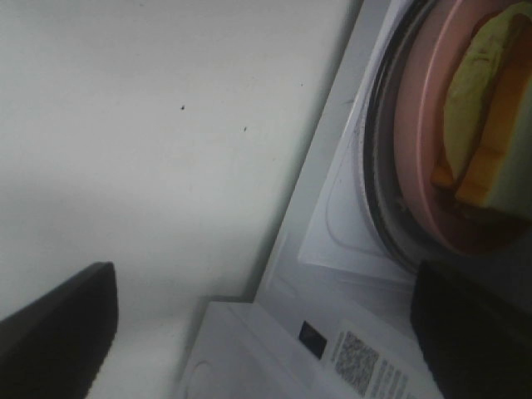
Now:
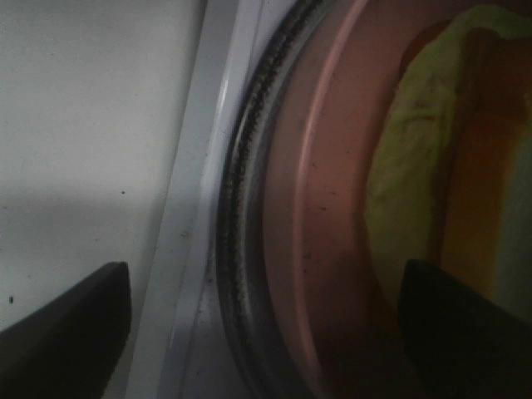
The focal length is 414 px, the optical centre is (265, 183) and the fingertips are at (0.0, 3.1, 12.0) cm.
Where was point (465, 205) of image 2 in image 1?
[500, 107]
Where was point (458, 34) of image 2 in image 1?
[508, 16]
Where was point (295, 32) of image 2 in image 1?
out of view
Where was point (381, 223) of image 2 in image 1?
[452, 113]
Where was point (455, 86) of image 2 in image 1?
[503, 43]
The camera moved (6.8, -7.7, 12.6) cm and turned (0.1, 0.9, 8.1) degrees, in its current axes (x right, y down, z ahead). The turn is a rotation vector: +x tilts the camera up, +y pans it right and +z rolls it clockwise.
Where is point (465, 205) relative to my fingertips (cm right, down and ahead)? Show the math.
Same point in image 1: (500, 107)
Lens distortion: small
With the camera's turn undone = (500, 107) rotated by (-0.1, -0.9, -8.1) degrees = (479, 77)
Disparity in y = 77 - 205 = -128 px
Pixels from centre = 77 - 183 = -106 px
Depth = (focal length × move down - pixels from centre × move ahead) / disparity = (414 × (-7.7) - (-106) × 12.6) / (-128) = (-3187.8 - (-1335.6)) / (-128) = -1852.2 / (-128) = 14.5 cm
Right of the camera = (x - centre x) × depth / focal length = (465 - 265) × 14.5 / 414 = 7.0 cm
Down from the camera = (y - centre y) × depth / focal length = (205 - 183) × 14.5 / 414 = 0.8 cm
From the fingertips = (right, down, depth) - fingertips = (7.0, 0.8, 14.5) - (0.0, 3.1, 12.0) = (7.0, -2.3, 2.5) cm
Is that point where the fingertips would close? no
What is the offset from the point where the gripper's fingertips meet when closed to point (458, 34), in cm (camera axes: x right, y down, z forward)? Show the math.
Same point in image 1: (508, 16)
Lens distortion: small
With the camera's turn undone = (508, 16) rotated by (-0.1, -0.9, -8.1) degrees = (474, -14)
Disparity in y = -14 - 34 = -48 px
Pixels from centre = -14 - 183 = -197 px
Depth = (focal length × move down - pixels from centre × move ahead) / disparity = (414 × (-7.7) - (-197) × 12.6) / (-48) = (-3187.8 - (-2482.2)) / (-48) = -705.6 / (-48) = 14.7 cm
Right of the camera = (x - centre x) × depth / focal length = (458 - 265) × 14.7 / 414 = 6.9 cm
Down from the camera = (y - centre y) × depth / focal length = (34 - 183) × 14.7 / 414 = -5.3 cm
From the fingertips = (right, down, depth) - fingertips = (6.9, -5.3, 14.7) - (0.0, 3.1, 12.0) = (6.9, -8.4, 2.7) cm
Is that point where the fingertips would close? no
